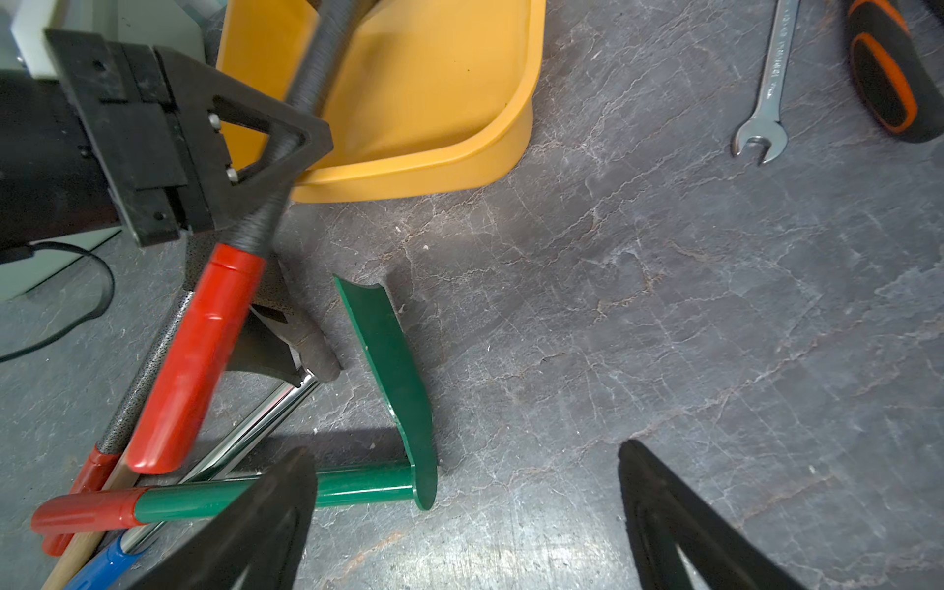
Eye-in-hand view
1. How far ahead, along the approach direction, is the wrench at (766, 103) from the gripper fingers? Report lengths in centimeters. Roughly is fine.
15 cm
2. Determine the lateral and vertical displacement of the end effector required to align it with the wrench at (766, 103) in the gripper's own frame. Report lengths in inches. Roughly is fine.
7 in to the right, then 4 in up
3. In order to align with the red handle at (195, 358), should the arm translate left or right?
Left
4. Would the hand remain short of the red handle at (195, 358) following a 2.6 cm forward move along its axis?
Yes
